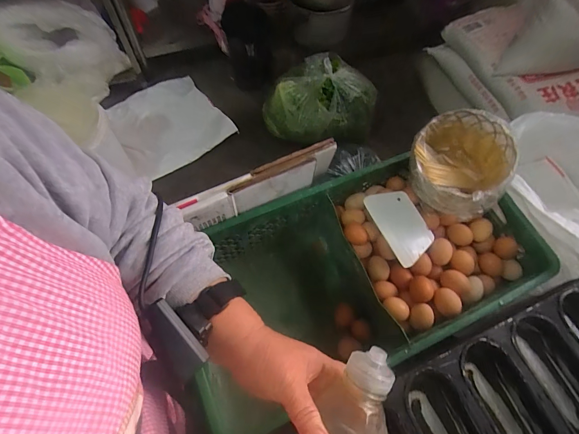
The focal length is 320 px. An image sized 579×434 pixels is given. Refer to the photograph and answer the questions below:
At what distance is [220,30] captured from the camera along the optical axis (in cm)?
150.7

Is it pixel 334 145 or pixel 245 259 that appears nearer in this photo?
pixel 334 145

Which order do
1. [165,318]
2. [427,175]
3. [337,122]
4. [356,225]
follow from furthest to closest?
[337,122]
[356,225]
[427,175]
[165,318]

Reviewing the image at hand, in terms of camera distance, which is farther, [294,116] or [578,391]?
[294,116]

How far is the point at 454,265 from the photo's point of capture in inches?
24.78

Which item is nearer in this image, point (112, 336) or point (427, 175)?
point (112, 336)

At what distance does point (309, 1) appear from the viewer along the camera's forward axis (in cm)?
143.6

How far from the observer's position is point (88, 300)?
202 mm

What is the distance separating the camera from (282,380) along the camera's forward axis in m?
0.272

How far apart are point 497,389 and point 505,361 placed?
0.163ft

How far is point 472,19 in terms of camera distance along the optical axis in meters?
1.445

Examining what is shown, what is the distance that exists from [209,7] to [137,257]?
5.113 ft

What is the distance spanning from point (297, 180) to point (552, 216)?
46.4 cm

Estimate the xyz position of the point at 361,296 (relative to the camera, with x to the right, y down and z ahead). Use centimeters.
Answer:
(15.1, 16.5, 67.3)

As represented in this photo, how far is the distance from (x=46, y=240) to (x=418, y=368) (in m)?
0.466

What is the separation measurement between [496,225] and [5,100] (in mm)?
762

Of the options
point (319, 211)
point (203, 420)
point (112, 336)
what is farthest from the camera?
point (319, 211)

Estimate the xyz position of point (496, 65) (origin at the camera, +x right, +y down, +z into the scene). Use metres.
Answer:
(0.962, -0.707, 1.500)

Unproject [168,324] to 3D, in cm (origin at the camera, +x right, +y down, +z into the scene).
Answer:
(-10.6, 9.4, 28.3)

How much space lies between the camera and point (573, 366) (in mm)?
476

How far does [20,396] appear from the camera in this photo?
151mm

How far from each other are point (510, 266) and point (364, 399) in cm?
53.9

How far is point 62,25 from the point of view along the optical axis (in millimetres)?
1178
